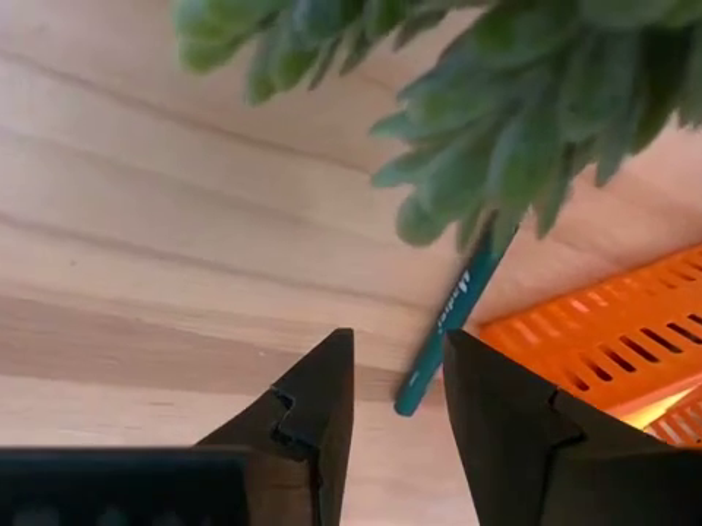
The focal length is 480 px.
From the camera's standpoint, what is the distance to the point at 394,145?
13.1cm

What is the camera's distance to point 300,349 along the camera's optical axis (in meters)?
0.16

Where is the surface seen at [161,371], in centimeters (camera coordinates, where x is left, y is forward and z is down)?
(6.0, 15.0, 3.4)

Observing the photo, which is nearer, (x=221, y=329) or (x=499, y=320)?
(x=221, y=329)

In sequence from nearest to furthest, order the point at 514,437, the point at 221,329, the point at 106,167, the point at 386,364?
the point at 514,437 < the point at 106,167 < the point at 221,329 < the point at 386,364

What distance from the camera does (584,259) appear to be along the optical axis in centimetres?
16.5

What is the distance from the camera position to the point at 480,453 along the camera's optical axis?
83 millimetres

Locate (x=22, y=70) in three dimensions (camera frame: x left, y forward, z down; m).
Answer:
(0.072, 0.105, -0.042)

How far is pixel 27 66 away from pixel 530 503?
0.13m

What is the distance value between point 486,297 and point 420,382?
3.9cm

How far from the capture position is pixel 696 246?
6.75 inches

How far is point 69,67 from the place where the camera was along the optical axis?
107 mm

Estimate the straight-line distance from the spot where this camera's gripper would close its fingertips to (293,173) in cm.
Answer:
5.5

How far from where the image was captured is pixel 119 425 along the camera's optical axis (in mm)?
157

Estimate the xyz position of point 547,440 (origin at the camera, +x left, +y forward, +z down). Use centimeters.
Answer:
(-2.6, 6.1, 2.3)

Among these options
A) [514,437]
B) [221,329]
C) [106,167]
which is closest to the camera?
[514,437]

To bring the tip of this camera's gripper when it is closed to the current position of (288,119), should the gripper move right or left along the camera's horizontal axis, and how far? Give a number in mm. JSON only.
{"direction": "left", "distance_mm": 28}

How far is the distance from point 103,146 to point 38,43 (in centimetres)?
2.4

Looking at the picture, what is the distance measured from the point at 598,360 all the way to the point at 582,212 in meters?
0.05

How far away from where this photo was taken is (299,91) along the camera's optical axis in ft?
0.39

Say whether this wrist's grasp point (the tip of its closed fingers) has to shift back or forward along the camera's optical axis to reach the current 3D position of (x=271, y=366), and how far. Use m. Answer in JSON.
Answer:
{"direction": "forward", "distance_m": 0.049}

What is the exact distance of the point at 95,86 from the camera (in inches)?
4.32

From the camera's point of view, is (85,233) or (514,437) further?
(85,233)

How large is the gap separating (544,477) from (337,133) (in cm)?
9.5

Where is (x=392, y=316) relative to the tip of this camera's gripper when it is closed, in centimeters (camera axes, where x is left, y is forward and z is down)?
(-0.1, 5.0, -0.1)

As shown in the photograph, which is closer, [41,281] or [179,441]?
[41,281]
